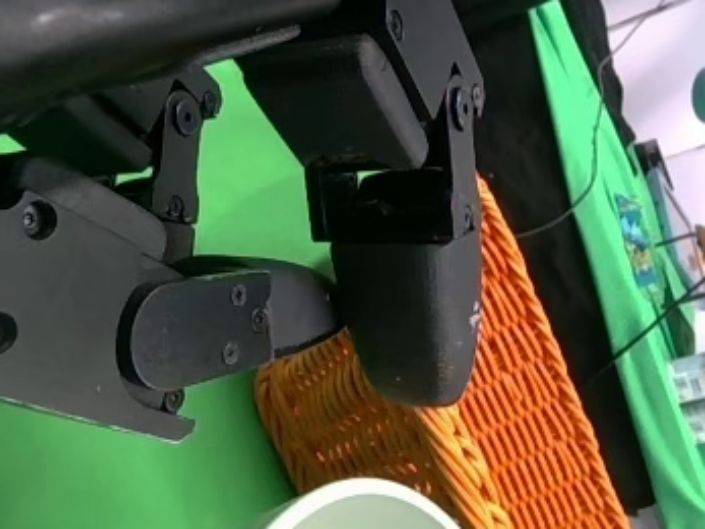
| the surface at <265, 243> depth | 36 cm |
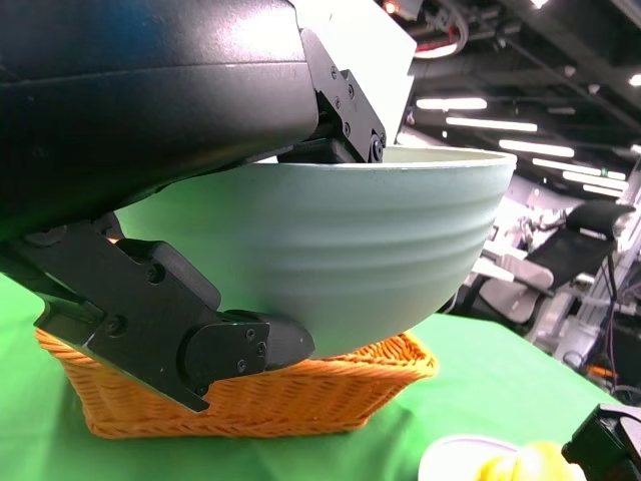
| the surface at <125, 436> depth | 26 cm |
